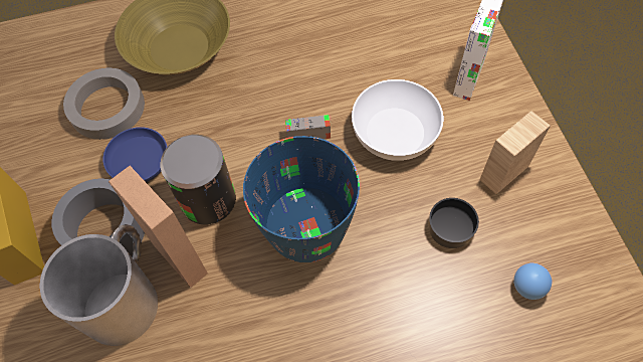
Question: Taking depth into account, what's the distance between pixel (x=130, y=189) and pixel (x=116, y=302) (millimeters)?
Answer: 119 millimetres

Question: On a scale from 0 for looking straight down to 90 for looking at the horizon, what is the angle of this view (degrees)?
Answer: 28°

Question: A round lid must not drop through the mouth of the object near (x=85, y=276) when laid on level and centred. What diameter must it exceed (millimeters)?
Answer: 89 millimetres

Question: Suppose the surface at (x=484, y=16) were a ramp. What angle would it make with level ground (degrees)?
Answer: 0°

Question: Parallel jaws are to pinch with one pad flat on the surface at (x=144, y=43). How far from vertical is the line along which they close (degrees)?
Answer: 44°

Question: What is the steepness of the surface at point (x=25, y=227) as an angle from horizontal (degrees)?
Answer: 90°

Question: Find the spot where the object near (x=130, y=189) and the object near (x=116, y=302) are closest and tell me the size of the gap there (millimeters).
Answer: 6 millimetres

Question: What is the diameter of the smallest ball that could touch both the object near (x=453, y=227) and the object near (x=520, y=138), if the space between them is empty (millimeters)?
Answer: 48 millimetres

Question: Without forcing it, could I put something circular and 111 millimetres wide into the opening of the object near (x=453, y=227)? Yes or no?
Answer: No

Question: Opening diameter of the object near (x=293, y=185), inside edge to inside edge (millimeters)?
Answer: 129 millimetres

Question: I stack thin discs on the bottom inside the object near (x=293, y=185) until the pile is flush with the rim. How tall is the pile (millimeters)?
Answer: 104 millimetres

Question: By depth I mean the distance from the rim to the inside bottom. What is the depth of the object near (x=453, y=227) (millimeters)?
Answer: 19 millimetres

